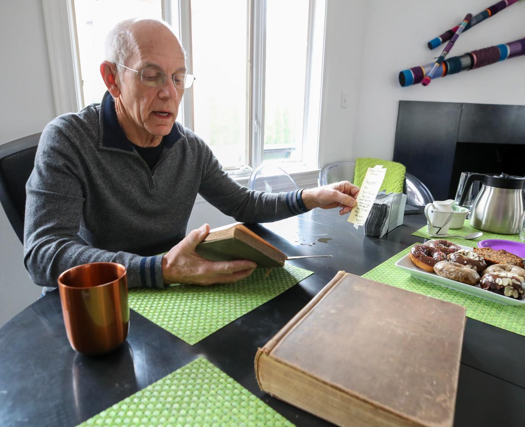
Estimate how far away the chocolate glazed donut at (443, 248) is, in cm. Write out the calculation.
Edges: (424, 244), (461, 248)
Real size parallel to the image plane ≈ 10.0 cm
Apparent size = √((461 − 424)² + (248 − 244)²) = 37 px
Focal length ≈ 360 px
Distance = focal length × real size ÷ apparent size = 360 × 10.0 ÷ 37 = 97.3 cm
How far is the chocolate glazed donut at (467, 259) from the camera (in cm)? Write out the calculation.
Edges: (450, 253), (486, 267)
Real size parallel to the image plane ≈ 9.3 cm
Apparent size = √((486 − 450)² + (267 − 253)²) = 39 px
Distance = focal length × real size ÷ apparent size = 360 × 9.3 ÷ 39 = 85.8 cm
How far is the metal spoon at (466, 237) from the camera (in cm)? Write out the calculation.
Edges: (431, 237), (483, 233)
Real size parallel to the image plane ≈ 17.1 cm
Apparent size = √((483 − 431)² + (237 − 233)²) = 52 px
Distance = focal length × real size ÷ apparent size = 360 × 17.1 ÷ 52 = 118.4 cm
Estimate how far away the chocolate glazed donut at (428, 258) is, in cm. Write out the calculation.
Edges: (414, 245), (445, 260)
Real size parallel to the image plane ≈ 8.5 cm
Apparent size = √((445 − 414)² + (260 − 245)²) = 34 px
Distance = focal length × real size ÷ apparent size = 360 × 8.5 ÷ 34 = 90.0 cm
